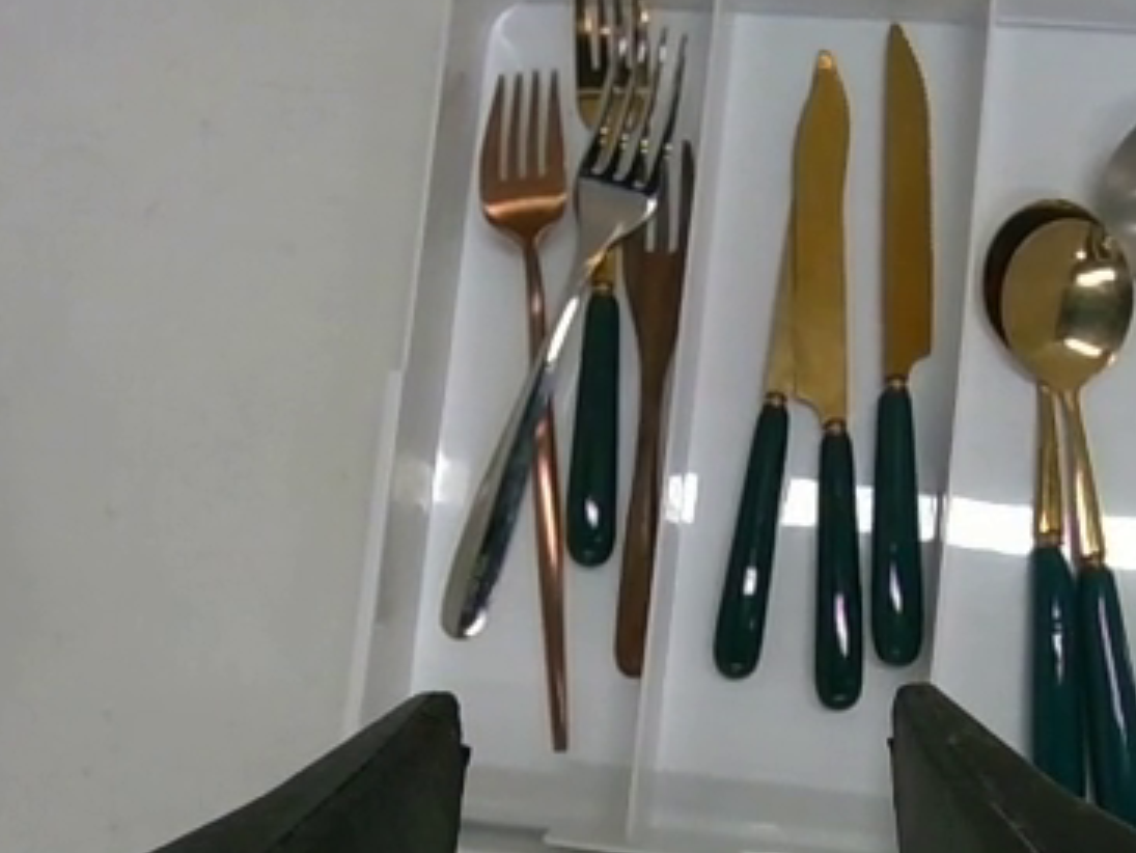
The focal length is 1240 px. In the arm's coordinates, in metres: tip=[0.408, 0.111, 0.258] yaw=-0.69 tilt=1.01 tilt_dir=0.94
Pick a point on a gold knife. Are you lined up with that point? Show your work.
Gold knife: pixel (910, 166)
Spot straight below the gripper: (776, 717)
Gap right in the image ≈ 0.045 m
Gap up in the image ≈ 0.167 m
Image right, in the arm's axes = (cos(yaw), sin(yaw)) = (cos(-0.69), sin(-0.69)) = (0.771, -0.637)
Image up, in the arm's axes = (-sin(yaw), cos(yaw)) = (0.637, 0.771)
Move = gap right * image right + gap up * image up = 0.045 * (0.771, -0.637) + 0.167 * (0.637, 0.771) = (0.141, 0.100) m
Target = tip + move = (0.408, 0.111) + (0.141, 0.100) = (0.549, 0.211) m
Distance to move = sqrt(0.141^2 + 0.100^2) = 0.173 m
Lined up (within 0.02 m)? 0.173 >= 0.02, so no
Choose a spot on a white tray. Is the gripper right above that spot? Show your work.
White tray: pixel (701, 767)
Spot straight below the gripper: (776, 717)
Gap right in the image ≈ -0.023 m
Gap up in the image ≈ -0.015 m
Image right, in the arm's axes = (cos(yaw), sin(yaw)) = (cos(-0.69), sin(-0.69)) = (0.771, -0.637)
Image up, in the arm's axes = (-sin(yaw), cos(yaw)) = (0.637, 0.771)
Move = gap right * image right + gap up * image up = -0.023 * (0.771, -0.637) + (-0.015) * (0.637, 0.771) = (-0.027, 0.003) m
Target = tip + move = (0.408, 0.111) + (-0.027, 0.003) = (0.381, 0.114) m
Distance to move = sqrt((-0.027)^2 + 0.003^2) = 0.027 m
Lined up (within 0.02 m)? 0.027 >= 0.02, so no
